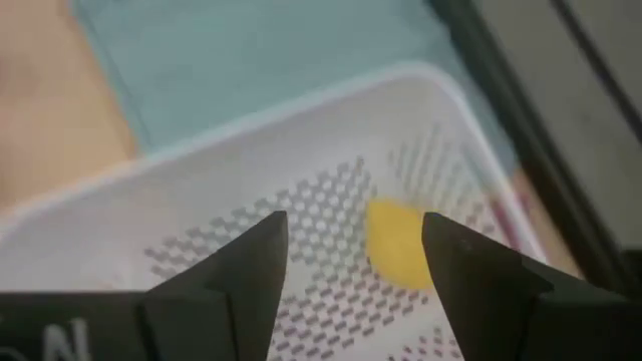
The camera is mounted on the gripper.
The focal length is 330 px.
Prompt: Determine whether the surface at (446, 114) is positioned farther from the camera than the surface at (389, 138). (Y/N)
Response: N

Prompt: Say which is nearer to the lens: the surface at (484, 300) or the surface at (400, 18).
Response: the surface at (484, 300)

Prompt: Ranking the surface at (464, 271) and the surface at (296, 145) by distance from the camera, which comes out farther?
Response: the surface at (296, 145)

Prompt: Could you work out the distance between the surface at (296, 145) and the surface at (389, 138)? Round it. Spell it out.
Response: six centimetres

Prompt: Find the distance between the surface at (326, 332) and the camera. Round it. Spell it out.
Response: twenty centimetres

